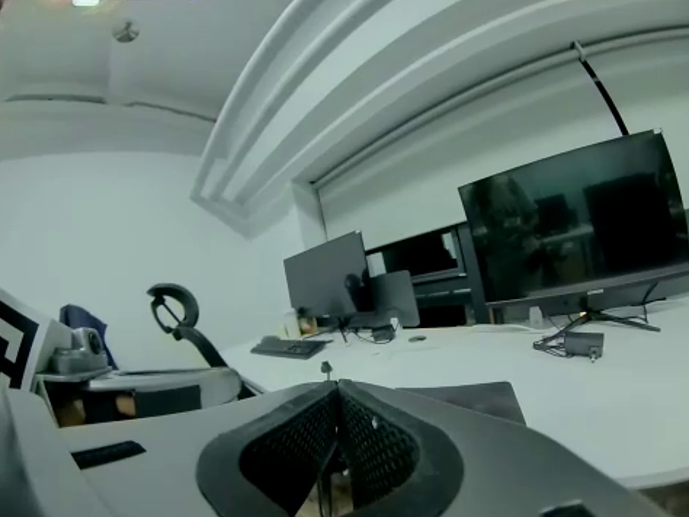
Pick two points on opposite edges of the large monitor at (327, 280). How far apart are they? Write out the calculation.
Real span ≈ 36.3 cm
Edges: (321, 244), (335, 318)
Apparent span = √((335 - 321)² + (318 - 244)²) = 75 px
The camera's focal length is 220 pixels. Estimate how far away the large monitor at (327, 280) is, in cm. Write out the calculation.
Depth = focal length · real span / apparent span = 220 · 36.3 / 75 = 106.5 cm
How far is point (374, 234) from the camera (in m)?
1.27
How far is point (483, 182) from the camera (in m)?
0.50
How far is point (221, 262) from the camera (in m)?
1.77
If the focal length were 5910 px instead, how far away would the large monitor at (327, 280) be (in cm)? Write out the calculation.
Depth = focal length · real span / apparent span = 5910 · 36.3 / 75 = 2860.4 cm
